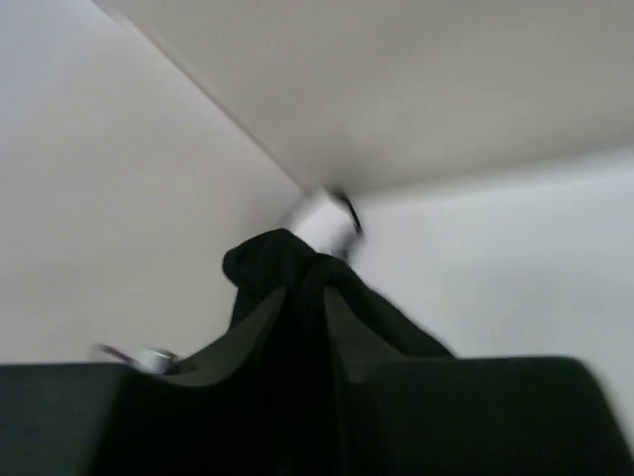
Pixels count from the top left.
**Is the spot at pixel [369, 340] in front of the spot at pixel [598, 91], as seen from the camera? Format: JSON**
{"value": true}

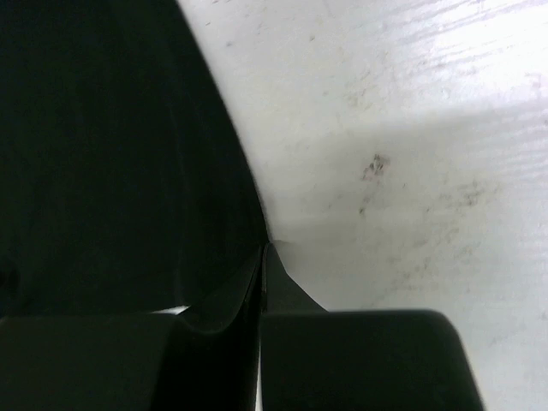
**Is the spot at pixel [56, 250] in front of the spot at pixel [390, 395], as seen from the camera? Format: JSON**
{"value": false}

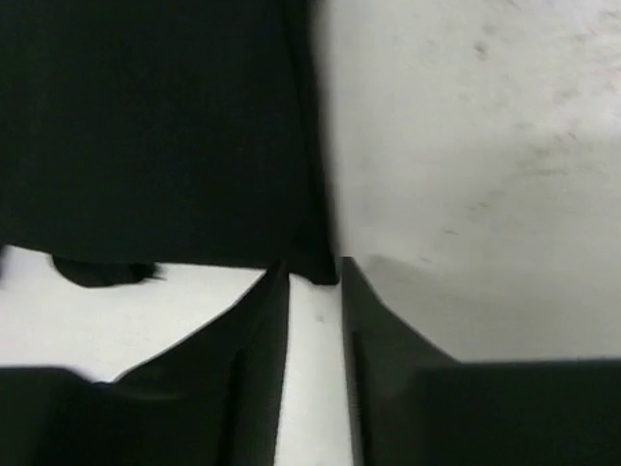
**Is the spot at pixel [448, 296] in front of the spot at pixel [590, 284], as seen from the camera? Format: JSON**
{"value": false}

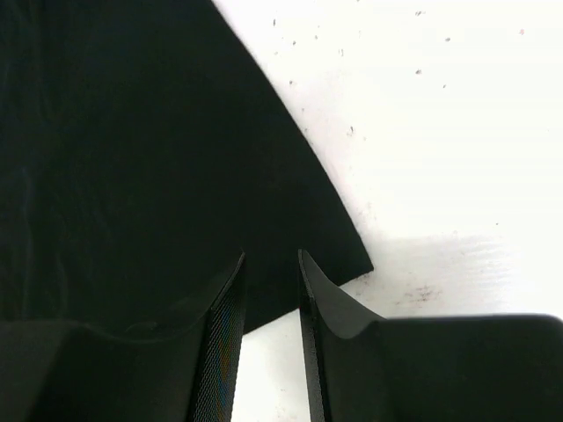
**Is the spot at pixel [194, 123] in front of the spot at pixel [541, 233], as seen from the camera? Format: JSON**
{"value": false}

